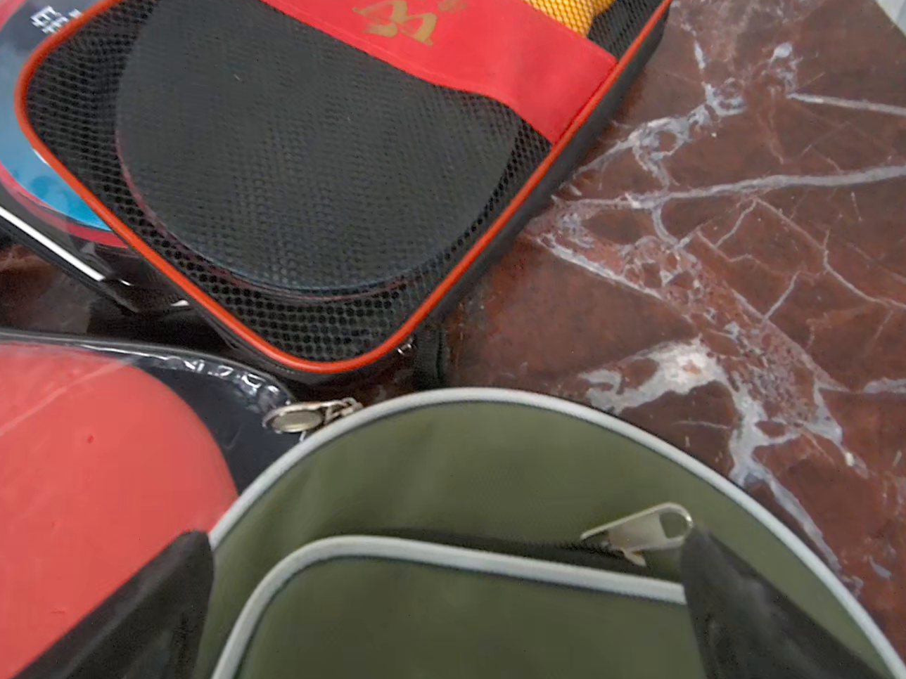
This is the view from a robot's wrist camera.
Does the hand's line of travel pass the olive case @ [439, 634] at a distance of 0.02 meters or less?

no

Find the depth of the olive case @ [439, 634]. Use meters. Digits only.

0.114

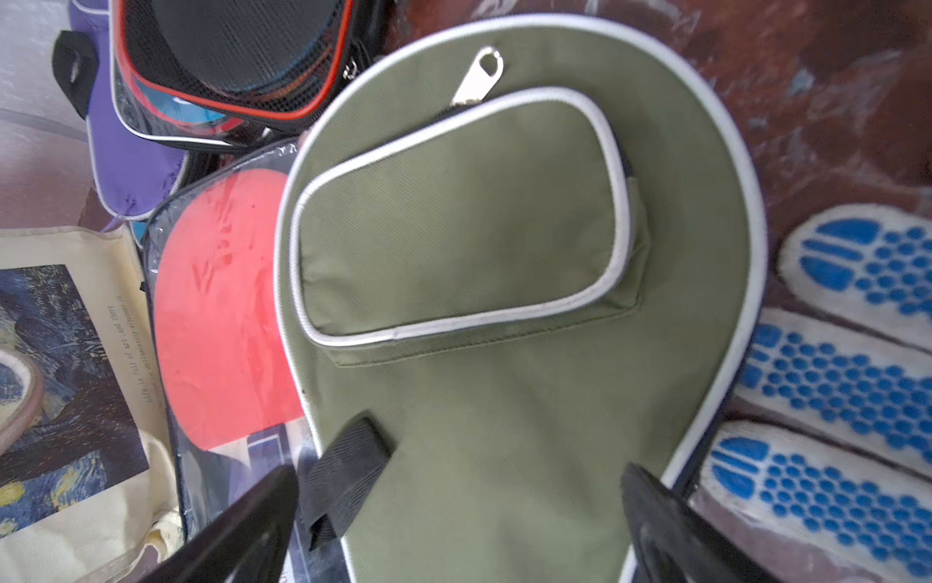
Does the hand's line of travel pass the black strap at a distance of 0.05 meters or less?

no

Find the depth of the black strap. Use meters. Digits only.

0.140

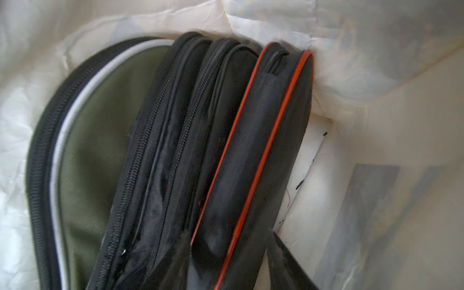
Find the depth of the red-edged case @ [250, 155]. Use meters. Digits only.

0.102

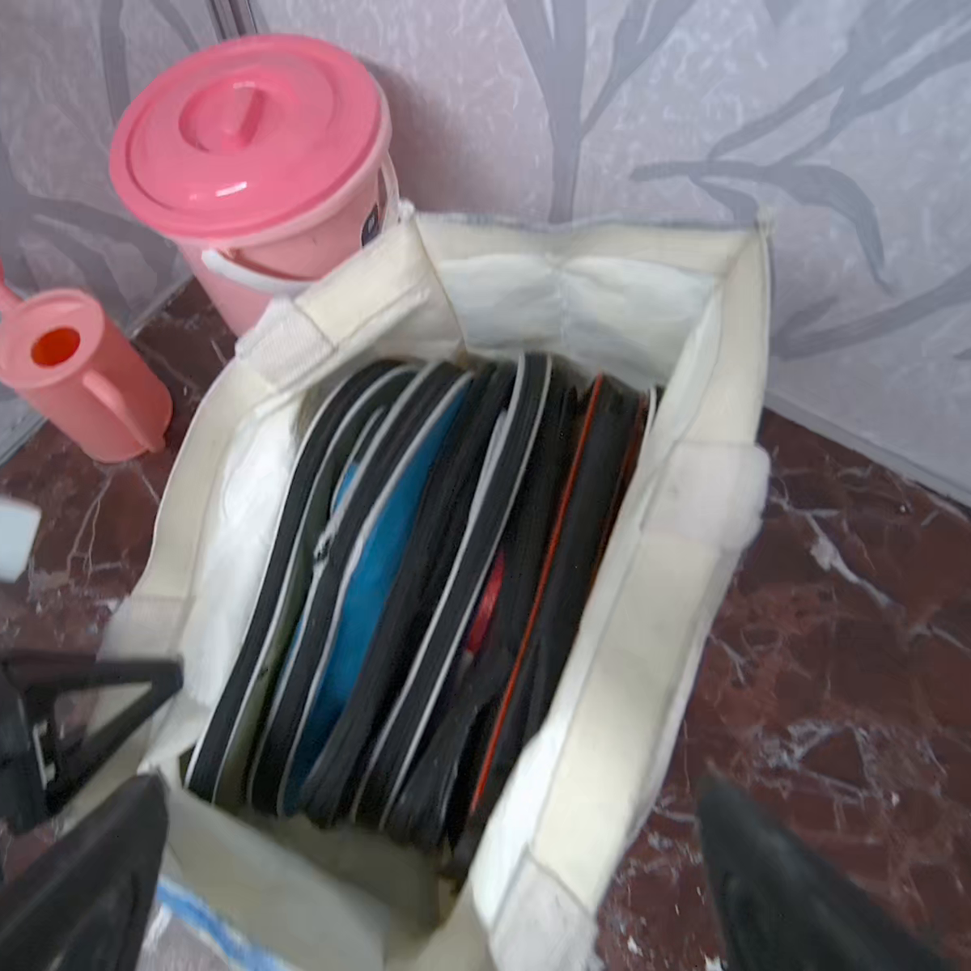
Find the depth of the teal case @ [380, 571]. Use meters. Digits only.

0.290

